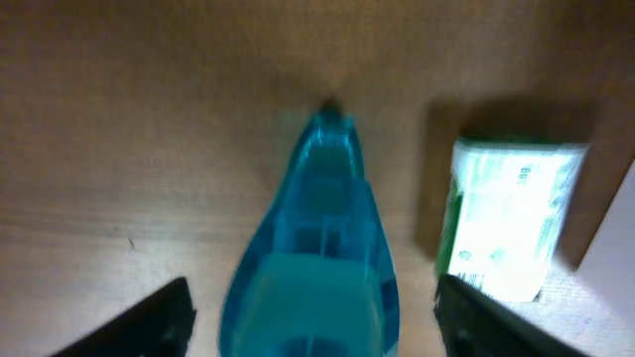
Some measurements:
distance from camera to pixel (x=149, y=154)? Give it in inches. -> Approx. 7.7 inches
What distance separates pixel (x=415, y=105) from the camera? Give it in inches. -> Approx. 6.8 inches
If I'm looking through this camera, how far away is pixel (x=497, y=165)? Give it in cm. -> Approx. 15.1 centimeters
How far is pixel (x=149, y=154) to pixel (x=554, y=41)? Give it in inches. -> Approx. 9.0 inches
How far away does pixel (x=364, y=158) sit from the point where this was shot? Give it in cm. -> Approx. 18.6 centimeters
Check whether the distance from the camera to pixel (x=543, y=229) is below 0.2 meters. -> Yep
